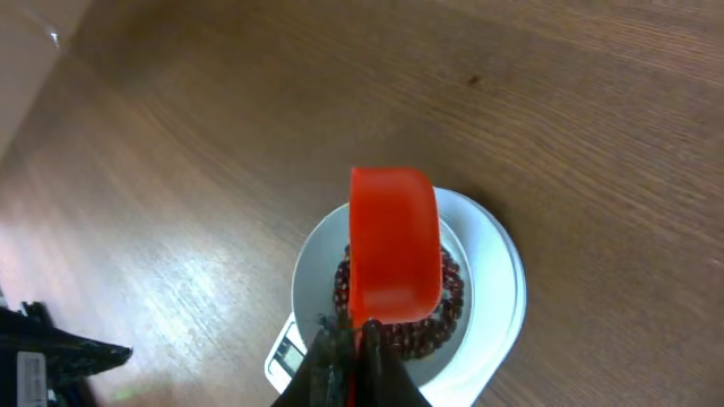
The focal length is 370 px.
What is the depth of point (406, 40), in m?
0.362
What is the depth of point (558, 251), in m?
0.262
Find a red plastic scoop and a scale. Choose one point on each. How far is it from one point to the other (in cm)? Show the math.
Red plastic scoop: at (396, 277), depth ≈ 11.1 cm
Scale: at (456, 386), depth ≈ 24.9 cm
Difference in the image plane ≈ 11.7 cm
Depth difference = 24.9 - 11.1 = 13.8 cm
Distance = √(difference in the image plane² + depth difference²) = √(11.7² + 13.8²) = 18.1 cm
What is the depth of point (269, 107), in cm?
42.2
